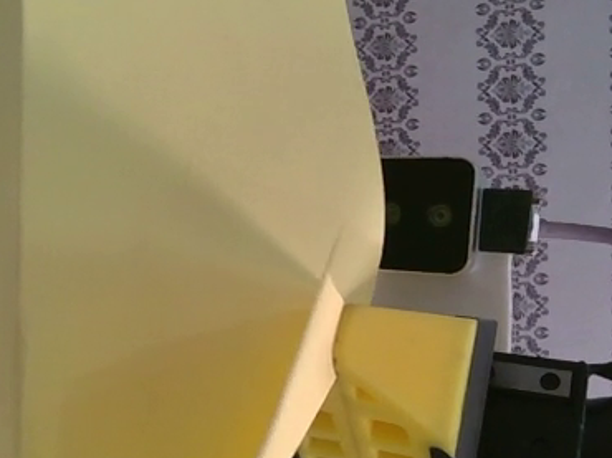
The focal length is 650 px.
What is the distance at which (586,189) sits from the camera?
2.398ft

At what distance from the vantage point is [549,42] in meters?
0.740

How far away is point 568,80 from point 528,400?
0.622 meters

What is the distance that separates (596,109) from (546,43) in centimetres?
8.9

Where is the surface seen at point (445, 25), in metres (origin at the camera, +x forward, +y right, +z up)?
(0.758, 0.153, 0.223)

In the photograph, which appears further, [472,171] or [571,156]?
[571,156]

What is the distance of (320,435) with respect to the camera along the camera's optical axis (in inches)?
6.50

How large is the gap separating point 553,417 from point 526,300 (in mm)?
580

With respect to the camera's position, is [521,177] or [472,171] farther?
[521,177]

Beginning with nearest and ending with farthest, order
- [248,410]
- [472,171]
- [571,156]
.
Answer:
[248,410] < [472,171] < [571,156]

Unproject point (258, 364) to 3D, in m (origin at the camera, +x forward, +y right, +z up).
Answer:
(0.116, -0.009, -0.025)

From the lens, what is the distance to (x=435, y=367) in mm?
144

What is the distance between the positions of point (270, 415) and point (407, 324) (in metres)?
0.045

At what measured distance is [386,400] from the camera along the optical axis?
14.2 cm

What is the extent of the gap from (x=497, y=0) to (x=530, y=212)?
596 mm

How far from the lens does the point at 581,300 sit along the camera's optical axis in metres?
0.730

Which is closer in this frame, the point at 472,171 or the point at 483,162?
the point at 472,171

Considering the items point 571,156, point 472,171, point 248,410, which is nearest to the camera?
point 248,410

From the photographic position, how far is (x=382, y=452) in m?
0.158

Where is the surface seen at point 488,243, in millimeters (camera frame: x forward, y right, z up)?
(218, 59, -5)

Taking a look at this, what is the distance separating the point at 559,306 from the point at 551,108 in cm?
21.6

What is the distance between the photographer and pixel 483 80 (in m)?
0.750

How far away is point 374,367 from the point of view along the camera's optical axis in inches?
5.56
